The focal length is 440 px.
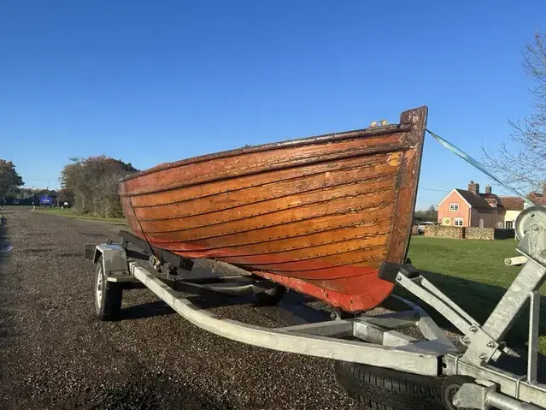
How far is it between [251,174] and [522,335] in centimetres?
452

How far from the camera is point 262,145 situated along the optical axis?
377 centimetres

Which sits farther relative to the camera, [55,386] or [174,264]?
[174,264]

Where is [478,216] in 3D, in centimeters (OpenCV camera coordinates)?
(2586, 139, 5476)

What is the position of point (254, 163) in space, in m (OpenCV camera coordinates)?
(-0.17, -0.36, 3.84)

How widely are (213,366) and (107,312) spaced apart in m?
2.11

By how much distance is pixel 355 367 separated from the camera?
3.23 m

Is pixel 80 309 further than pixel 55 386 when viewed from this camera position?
Yes

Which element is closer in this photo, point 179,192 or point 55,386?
point 55,386

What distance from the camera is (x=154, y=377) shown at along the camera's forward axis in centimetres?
396

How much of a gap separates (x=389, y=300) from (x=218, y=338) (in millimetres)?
2119

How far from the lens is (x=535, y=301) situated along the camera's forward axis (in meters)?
2.46

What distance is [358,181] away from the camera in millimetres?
3433

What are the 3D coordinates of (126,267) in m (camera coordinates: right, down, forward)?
(-1.99, 0.85, 5.92)

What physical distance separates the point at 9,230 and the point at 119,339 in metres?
19.6

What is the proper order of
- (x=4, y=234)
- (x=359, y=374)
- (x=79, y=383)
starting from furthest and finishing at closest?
(x=4, y=234) > (x=79, y=383) > (x=359, y=374)

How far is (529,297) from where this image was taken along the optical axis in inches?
96.9

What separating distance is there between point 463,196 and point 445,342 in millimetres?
55988

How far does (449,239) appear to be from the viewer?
30.7 meters

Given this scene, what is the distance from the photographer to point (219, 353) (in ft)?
15.5

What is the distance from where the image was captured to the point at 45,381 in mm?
3773

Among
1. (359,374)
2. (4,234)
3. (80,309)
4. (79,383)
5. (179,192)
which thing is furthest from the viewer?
(4,234)

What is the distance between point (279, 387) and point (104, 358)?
6.01 ft
